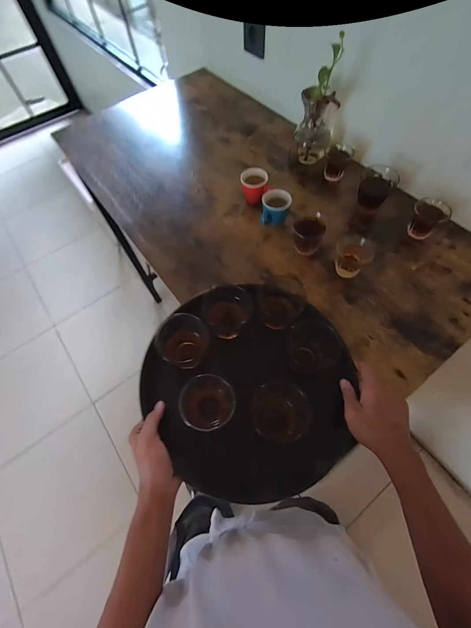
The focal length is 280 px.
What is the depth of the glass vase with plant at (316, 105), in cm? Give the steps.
Edge pixels: (339, 33), (316, 162)
Actual size ~ 30.4 cm
Apparent size = sqrt((339 - 316)**2 + (162 - 33)**2) = 131 px
Depth = focal length * actual size / apparent size = 280 * 30.4 / 131 = 65.0 cm
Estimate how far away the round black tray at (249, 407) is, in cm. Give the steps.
Edge pixels: (249, 283), (249, 505)
Actual size ~ 35.6 cm
Apparent size = 505 - 283 = 222 px
Depth = focal length * actual size / apparent size = 280 * 35.6 / 222 = 44.9 cm
